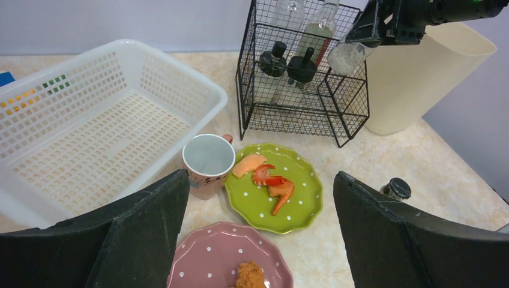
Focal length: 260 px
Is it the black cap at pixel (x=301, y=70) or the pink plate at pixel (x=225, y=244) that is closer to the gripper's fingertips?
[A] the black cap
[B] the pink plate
B
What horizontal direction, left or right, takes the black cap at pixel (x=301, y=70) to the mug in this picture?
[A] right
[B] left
B
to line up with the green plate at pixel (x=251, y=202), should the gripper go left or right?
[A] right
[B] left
B
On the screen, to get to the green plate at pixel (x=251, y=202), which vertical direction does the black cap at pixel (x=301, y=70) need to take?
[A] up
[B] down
B
